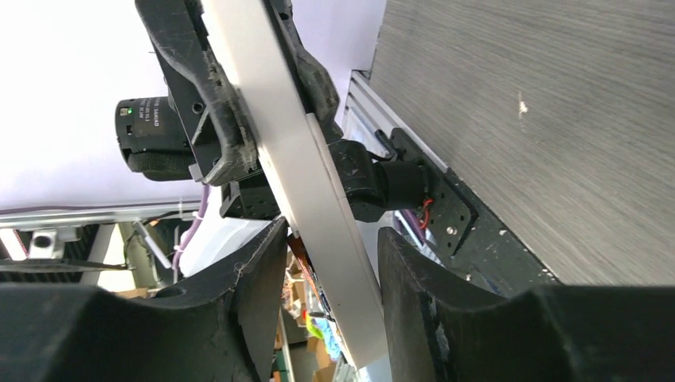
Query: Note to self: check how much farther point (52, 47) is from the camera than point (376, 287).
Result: 0.362m
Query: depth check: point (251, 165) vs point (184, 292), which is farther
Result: point (251, 165)
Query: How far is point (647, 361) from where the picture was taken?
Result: 0.030m
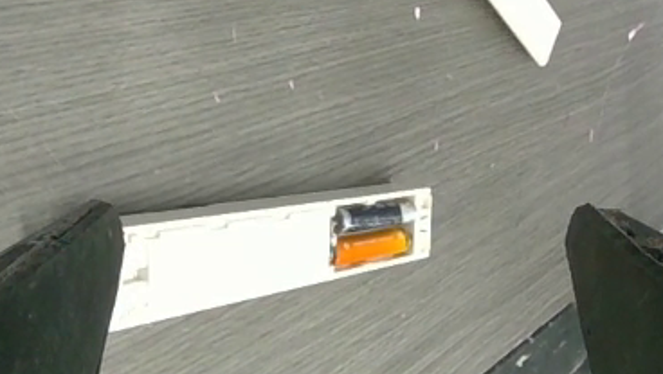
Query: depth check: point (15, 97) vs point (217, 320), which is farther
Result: point (217, 320)
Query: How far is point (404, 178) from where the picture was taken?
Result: 0.344m
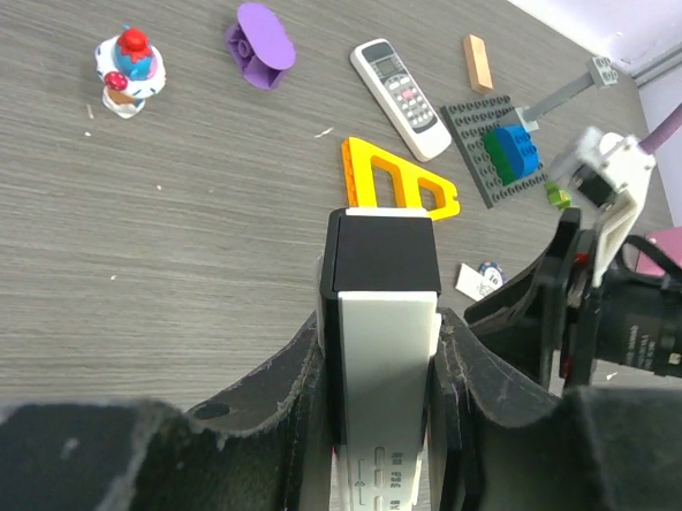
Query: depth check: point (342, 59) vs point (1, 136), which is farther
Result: point (342, 59)
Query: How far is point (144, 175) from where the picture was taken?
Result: 0.368m
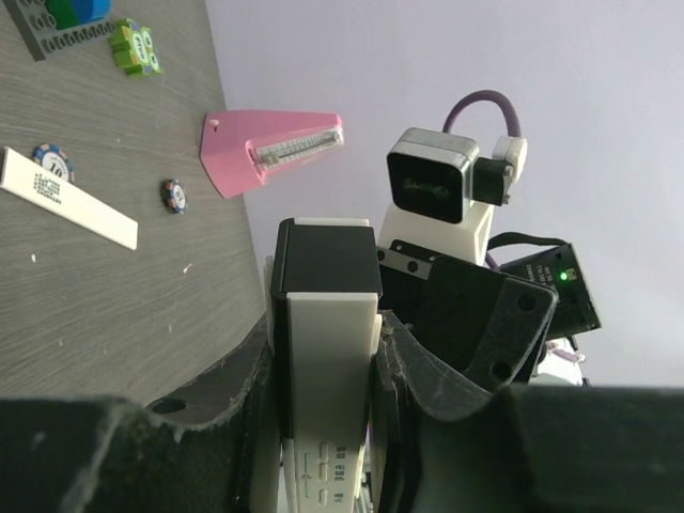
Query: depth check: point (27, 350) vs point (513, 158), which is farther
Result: point (27, 350)
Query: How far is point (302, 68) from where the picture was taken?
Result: 0.826m
